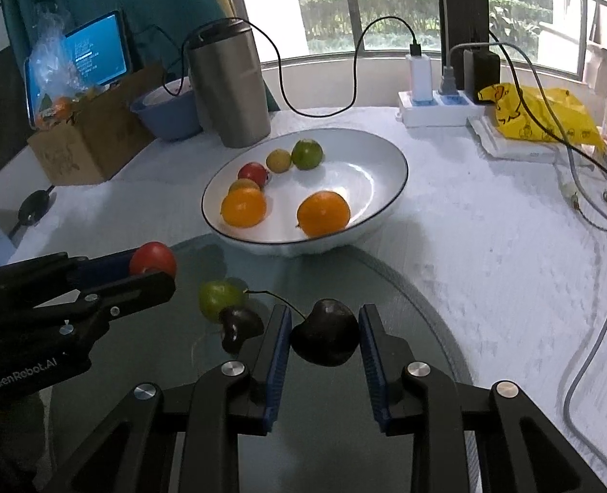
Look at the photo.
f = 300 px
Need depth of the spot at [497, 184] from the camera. 22.6 cm
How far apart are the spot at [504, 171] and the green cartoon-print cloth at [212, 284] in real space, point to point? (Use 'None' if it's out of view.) None
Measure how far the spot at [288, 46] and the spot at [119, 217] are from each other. 185.6 cm
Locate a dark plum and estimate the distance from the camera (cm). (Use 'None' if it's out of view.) [325, 338], 10.6 cm
